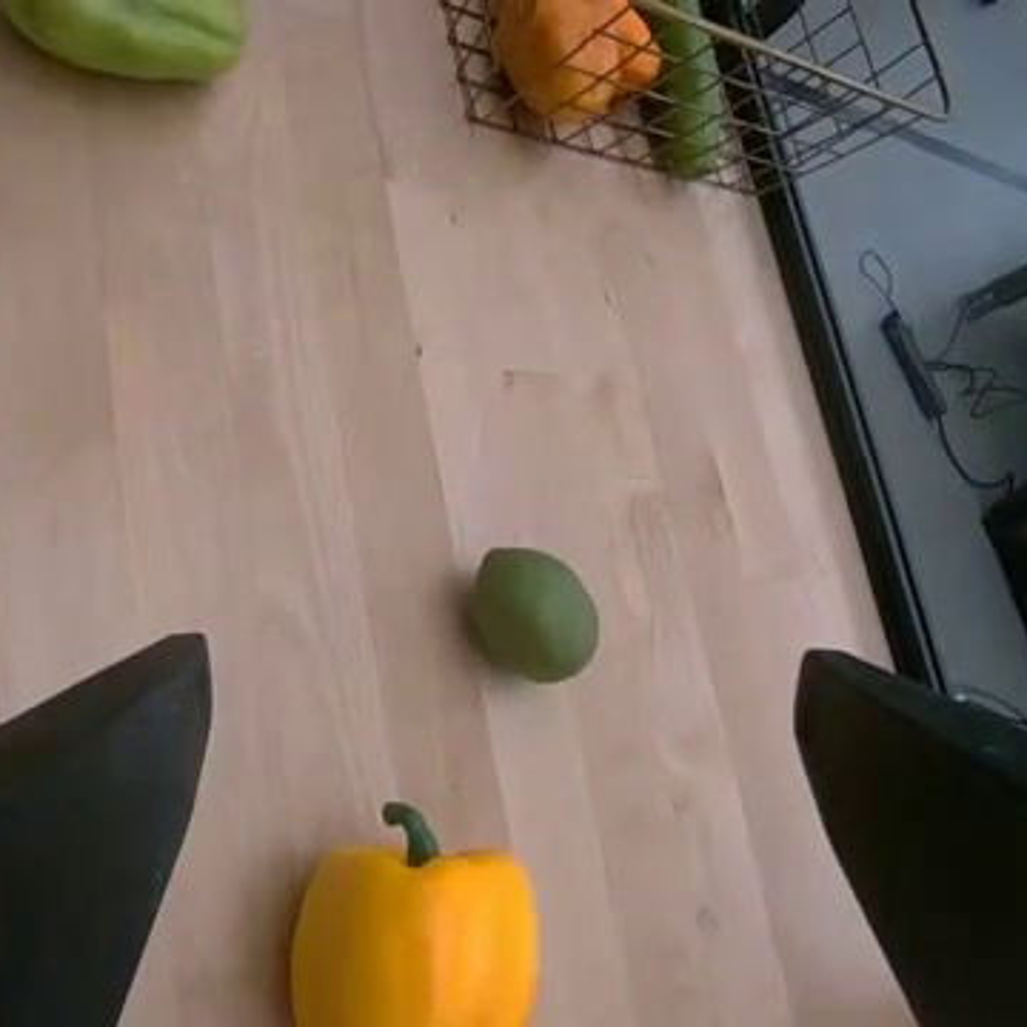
How wide must the gripper open to fit around the green fruit at (532, 603) in cm?
Answer:
5.1 centimetres
What distance is the yellow pepper at (417, 917) from the camera at in cm?
Answer:
27.7 centimetres
How far from the green fruit at (532, 603) is the yellow pepper at (417, 917) in cm?
Answer:
13.5 centimetres
